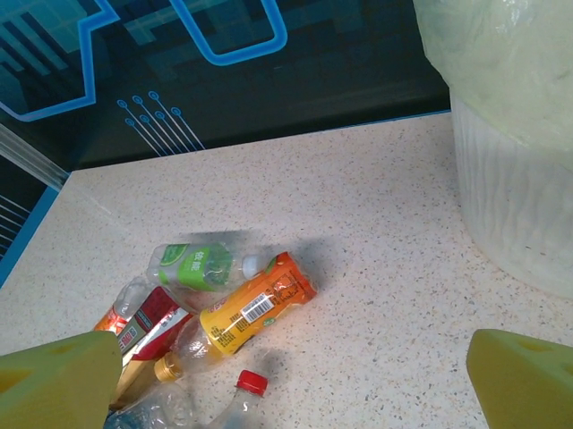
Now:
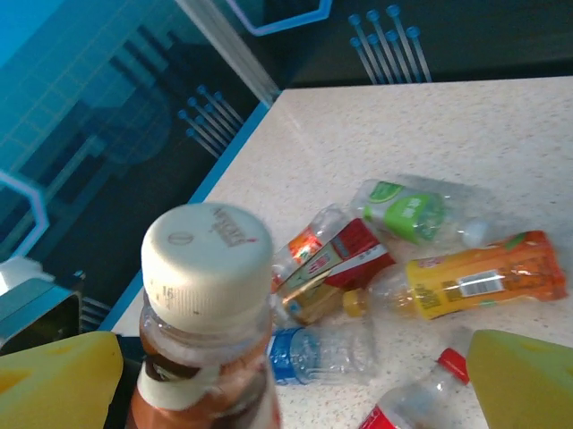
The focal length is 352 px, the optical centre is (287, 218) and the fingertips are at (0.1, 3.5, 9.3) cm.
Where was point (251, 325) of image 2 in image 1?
out of view
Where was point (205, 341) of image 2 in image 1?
out of view
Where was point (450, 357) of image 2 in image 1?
[245, 378]
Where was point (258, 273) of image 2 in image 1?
out of view
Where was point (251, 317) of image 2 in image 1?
out of view
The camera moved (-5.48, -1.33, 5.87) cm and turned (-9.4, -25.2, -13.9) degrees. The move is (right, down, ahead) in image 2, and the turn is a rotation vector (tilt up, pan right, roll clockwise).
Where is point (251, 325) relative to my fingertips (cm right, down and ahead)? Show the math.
In image 1: out of view, so can't triangulate
Estimated depth ≈ 9.3 cm
Right of the camera = (x − centre x) × depth / focal length = (251 − 287) × 9.3 / 352 = -1.0 cm
Down from the camera = (y − centre y) × depth / focal length = (325 − 218) × 9.3 / 352 = 2.8 cm
Offset = (right, down, depth) − fingertips = (-1.0, 2.8, 9.3) − (0.1, 3.5, 9.3) = (-1.1, -0.7, 0.0) cm
Would the fingertips close on that exact spot? yes
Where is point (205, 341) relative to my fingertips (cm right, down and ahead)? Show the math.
In image 1: out of view, so can't triangulate
Estimated depth ≈ 9.1 cm
Right of the camera = (x − centre x) × depth / focal length = (205 − 287) × 9.1 / 352 = -2.1 cm
Down from the camera = (y − centre y) × depth / focal length = (341 − 218) × 9.1 / 352 = 3.2 cm
Offset = (right, down, depth) − fingertips = (-2.1, 3.2, 9.1) − (0.1, 3.5, 9.3) = (-2.2, -0.3, -0.2) cm
Would the fingertips close on that exact spot? maybe
